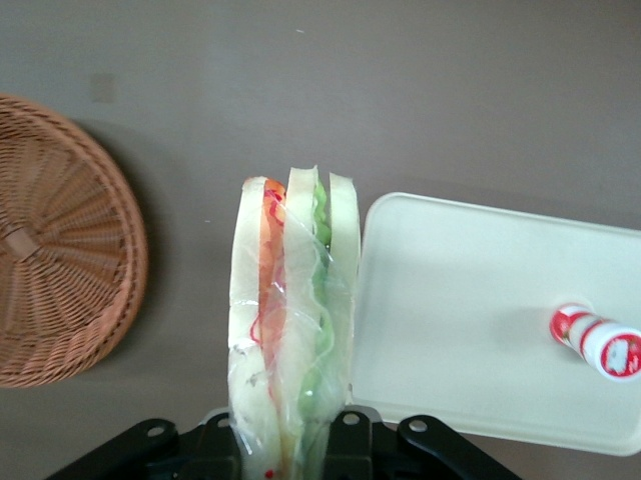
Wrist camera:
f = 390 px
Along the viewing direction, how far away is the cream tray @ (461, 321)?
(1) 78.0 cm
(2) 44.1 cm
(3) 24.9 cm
(2) 44.1 cm
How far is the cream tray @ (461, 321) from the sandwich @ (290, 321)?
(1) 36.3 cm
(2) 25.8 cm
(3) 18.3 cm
(1) 36.3 cm
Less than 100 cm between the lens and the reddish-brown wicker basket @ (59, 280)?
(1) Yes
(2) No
(1) Yes
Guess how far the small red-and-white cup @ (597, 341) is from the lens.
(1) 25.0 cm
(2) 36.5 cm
(2) 36.5 cm
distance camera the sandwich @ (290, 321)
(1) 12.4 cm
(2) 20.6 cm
(1) 12.4 cm
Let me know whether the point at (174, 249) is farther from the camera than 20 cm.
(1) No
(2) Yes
(2) Yes
